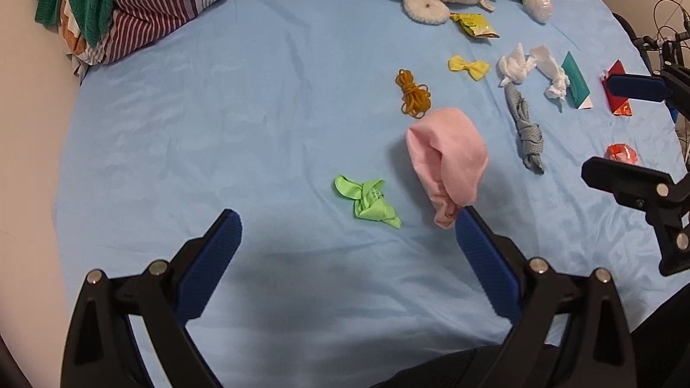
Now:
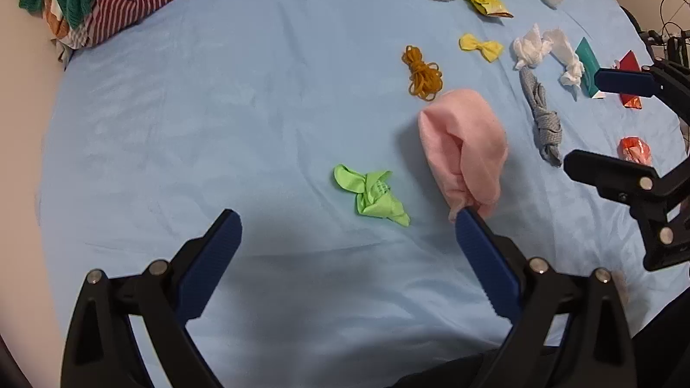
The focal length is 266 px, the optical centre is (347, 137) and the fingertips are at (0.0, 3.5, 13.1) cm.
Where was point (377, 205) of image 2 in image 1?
[371, 209]
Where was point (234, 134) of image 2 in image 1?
[247, 148]
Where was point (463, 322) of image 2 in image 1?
[452, 316]
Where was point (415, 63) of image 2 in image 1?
[407, 85]
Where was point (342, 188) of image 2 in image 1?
[342, 195]
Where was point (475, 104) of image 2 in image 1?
[456, 121]
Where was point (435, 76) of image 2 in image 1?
[424, 96]
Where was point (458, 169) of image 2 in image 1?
[439, 177]
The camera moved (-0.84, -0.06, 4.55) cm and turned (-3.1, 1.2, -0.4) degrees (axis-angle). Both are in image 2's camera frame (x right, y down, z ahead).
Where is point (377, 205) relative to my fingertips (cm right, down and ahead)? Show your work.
Same point in image 1: (371, 209)
Lens distortion: small
With the camera's turn undone = (371, 209) rotated by (3.1, -1.2, 0.4) degrees = (365, 194)
Disparity in x = 365 - 377 = -12 px
Pixels from centre = 365 - 347 = 18 px
Depth = (focal length * move right - pixels from centre * move ahead) / disparity = (266 * (-0.84) - 18 * 4.55) / (-12) = (-223.44 - 81.9) / (-12) = -305.34 / (-12) = 25.4 cm
Right of the camera ≈ 2.9 cm
Down from the camera ≈ 6.7 cm
Offset = (right, down, depth) - fingertips = (2.9, 6.7, 25.4) - (0.0, 3.5, 13.1) = (2.9, 3.2, 12.3) cm
Between the fingers? no
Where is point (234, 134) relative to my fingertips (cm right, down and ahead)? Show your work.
Same point in image 1: (247, 148)
Lens distortion: small
With the camera's turn undone = (247, 148) rotated by (3.1, -1.2, 0.4) degrees = (241, 133)
Disparity in x = 241 - 234 = 7 px, too small to triangulate
Depth by eye ≈ 29.7 cm
Right of the camera ≈ -13.5 cm
Down from the camera ≈ -0.4 cm
Offset = (right, down, depth) - fingertips = (-13.5, -0.4, 29.7) - (0.0, 3.5, 13.1) = (-13.5, -3.9, 16.6) cm
Between the fingers? no
